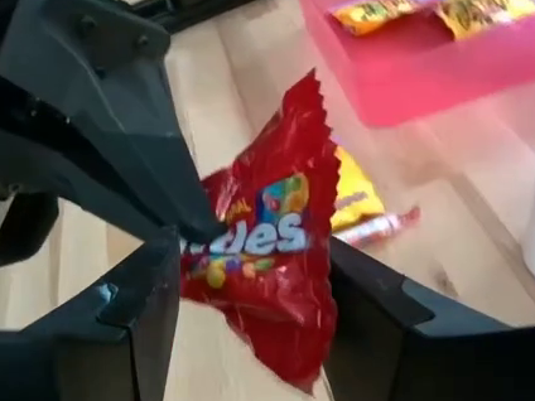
I'm the arm. In my wrist camera, how far is the yellow packet near <472, 14> above or below where I'm pointing?
[A] down 64 mm [B] up 64 mm
B
Could you tell me how far to the left or right the yellow packet near <472, 14> is from the fingers?
[A] right 196 mm [B] left 196 mm
A
How far should I advance the hand so its fingertips are level with the yellow packet near <472, 14>?
[A] 248 mm [B] 146 mm
A
